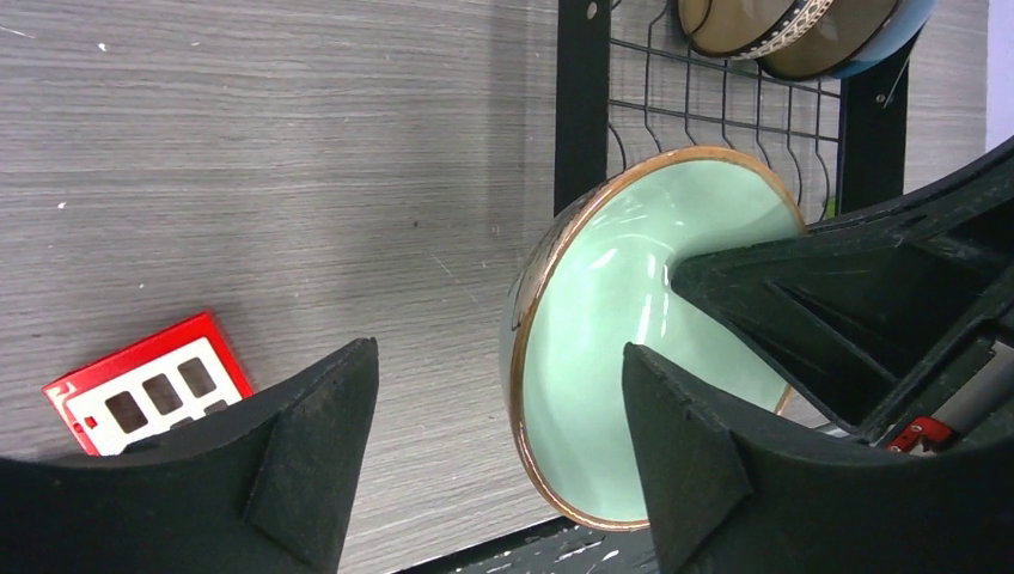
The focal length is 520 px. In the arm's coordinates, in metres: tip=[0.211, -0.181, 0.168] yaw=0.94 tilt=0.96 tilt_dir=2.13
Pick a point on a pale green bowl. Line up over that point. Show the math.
Pale green bowl: pixel (698, 202)
Where the gripper would land: (498, 352)
Error right in the picture ≈ 0.065 m
Error up in the picture ≈ 0.045 m
Picture right, in the arm's axes = (cos(yaw), sin(yaw)) = (cos(0.94), sin(0.94)) = (0.590, 0.808)
Picture up, in the arm's axes = (-sin(yaw), cos(yaw)) = (-0.808, 0.590)
Move = error right * picture right + error up * picture up = 0.065 * (0.590, 0.808) + 0.045 * (-0.808, 0.590) = (0.002, 0.079) m
Target = tip + move = (0.211, -0.181) + (0.002, 0.079) = (0.213, -0.102) m
Length of the move = sqrt(0.002^2 + 0.079^2) = 0.079 m
Lined up already (within 0.02 m)? 0.079 >= 0.02, so no
